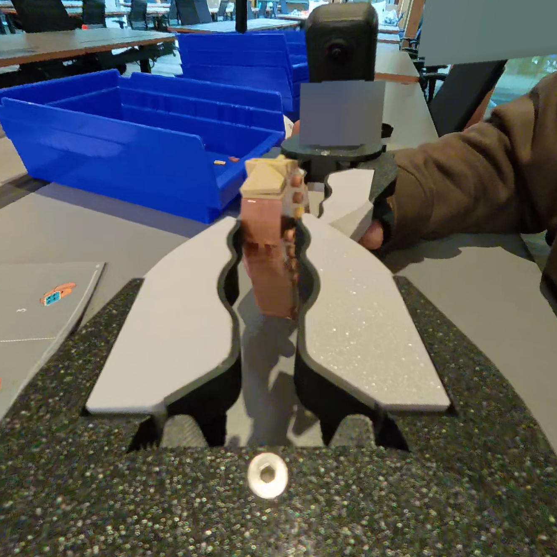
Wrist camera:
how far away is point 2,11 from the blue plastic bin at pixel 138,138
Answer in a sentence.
A straight line from the blue plastic bin at pixel 138,138 to point 2,11 would be 6704 millimeters long.
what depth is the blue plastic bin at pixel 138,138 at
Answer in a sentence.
Along the camera's viewing axis, the blue plastic bin at pixel 138,138 is 313 millimeters out.
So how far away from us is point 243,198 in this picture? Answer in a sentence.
Relative to the camera, point 243,198 sits at a depth of 124 millimeters.
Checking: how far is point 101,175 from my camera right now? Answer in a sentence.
Point 101,175 appears at a camera distance of 372 millimeters.
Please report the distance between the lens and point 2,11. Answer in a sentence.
The estimated depth of point 2,11 from the camera is 4371 millimeters.
